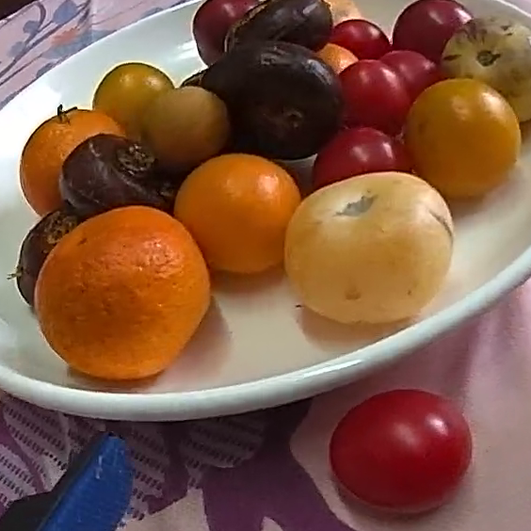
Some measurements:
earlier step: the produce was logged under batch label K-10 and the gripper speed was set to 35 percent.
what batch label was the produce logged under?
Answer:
K-10
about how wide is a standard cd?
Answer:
about 12 cm
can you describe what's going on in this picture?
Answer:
an oval white dish full of mixed produce sits on a patterned cloth, with round orange, red, dark purple and pale yellowish pieces in it. one shiny red piece lies on the cloth outside the dish. a blue and black tool tip pokes in at the lower left.
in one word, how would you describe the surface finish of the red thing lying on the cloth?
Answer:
shiny
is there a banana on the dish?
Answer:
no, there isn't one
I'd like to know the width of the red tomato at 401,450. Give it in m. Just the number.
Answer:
0.031
